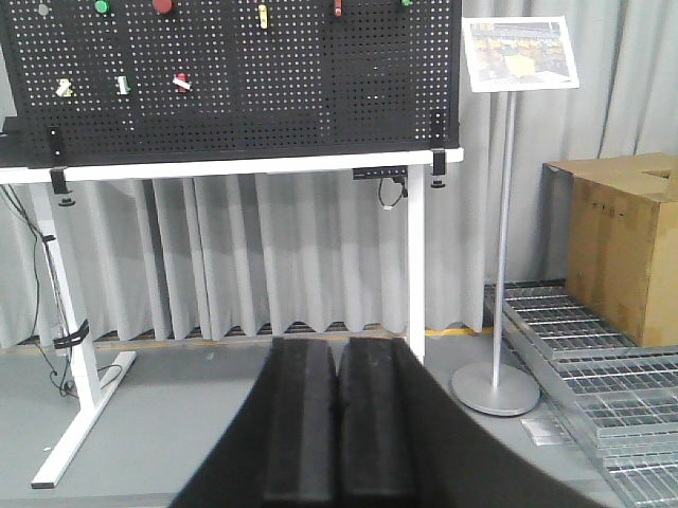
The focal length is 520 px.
> Camera distance of the white-bordered rectangular placard at pixel (520, 54)? Answer in feet.
4.6
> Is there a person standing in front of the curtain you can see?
No, nobody is standing in front of the curtain.
> Hey, which is nearer the camera, point (667, 380) or point (182, 210)?
point (667, 380)
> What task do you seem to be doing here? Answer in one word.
Navigating
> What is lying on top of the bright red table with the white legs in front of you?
The table with the white legs isn't bright red; it has a white edge, and a black perforated board with small colored items on it is at its top.
